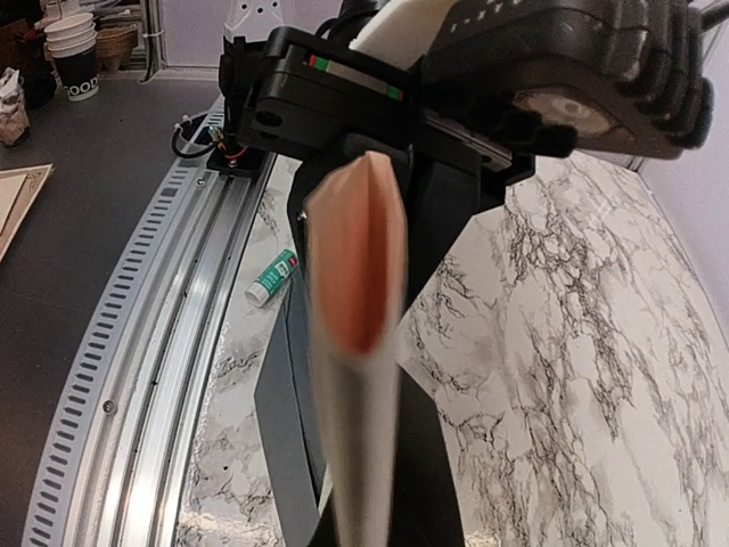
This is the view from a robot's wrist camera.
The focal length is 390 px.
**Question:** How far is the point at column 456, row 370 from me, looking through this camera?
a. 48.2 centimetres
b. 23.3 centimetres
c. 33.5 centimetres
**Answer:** c.

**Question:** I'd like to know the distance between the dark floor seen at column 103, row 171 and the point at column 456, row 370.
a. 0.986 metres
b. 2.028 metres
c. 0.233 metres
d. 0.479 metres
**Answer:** d.

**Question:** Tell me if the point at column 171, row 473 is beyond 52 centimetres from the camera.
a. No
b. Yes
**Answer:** a.

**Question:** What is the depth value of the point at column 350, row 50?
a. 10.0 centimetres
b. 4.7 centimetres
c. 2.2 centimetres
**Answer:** a.

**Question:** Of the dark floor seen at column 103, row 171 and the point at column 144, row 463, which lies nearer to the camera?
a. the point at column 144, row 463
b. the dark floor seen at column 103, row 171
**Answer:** a.

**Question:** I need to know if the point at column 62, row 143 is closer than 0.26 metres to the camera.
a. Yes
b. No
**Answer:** b.

